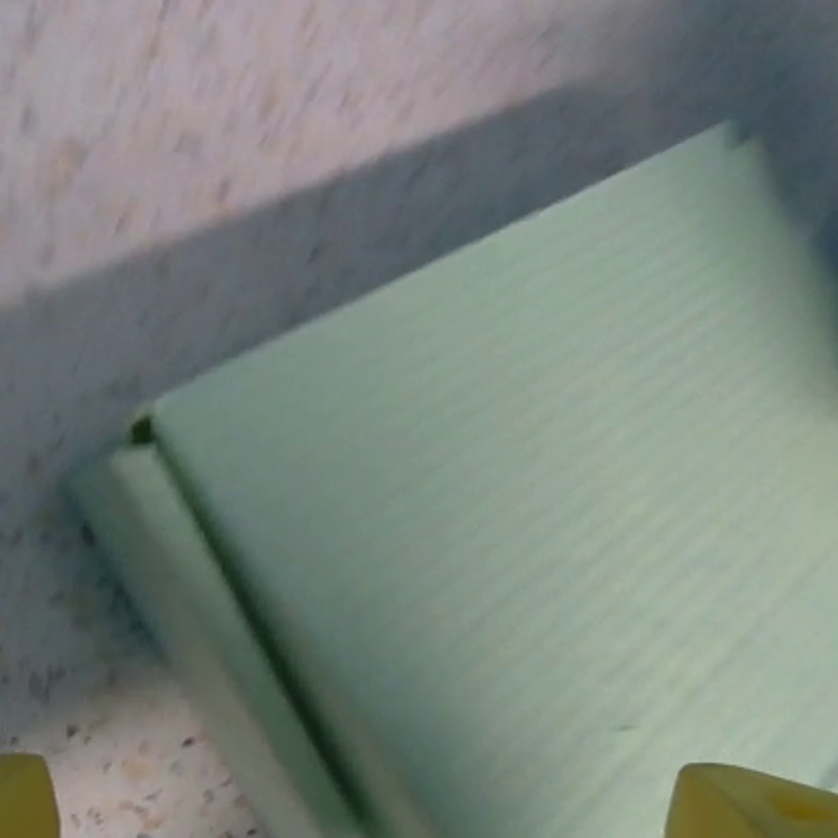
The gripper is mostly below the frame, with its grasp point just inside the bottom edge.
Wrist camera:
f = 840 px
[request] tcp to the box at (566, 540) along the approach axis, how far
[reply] 0.042 m.
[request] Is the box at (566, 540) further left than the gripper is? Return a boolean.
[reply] false
